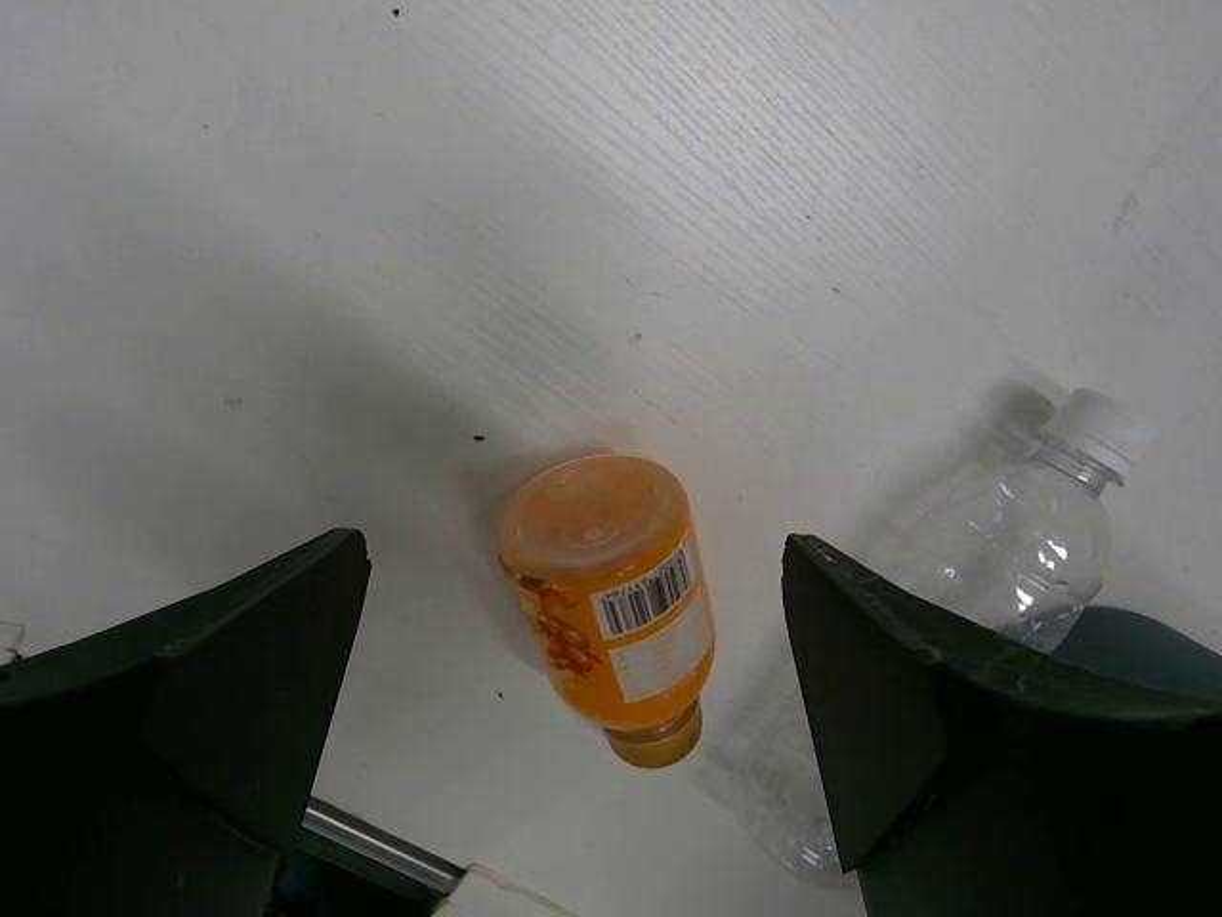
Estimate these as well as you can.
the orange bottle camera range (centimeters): 22
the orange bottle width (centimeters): 6
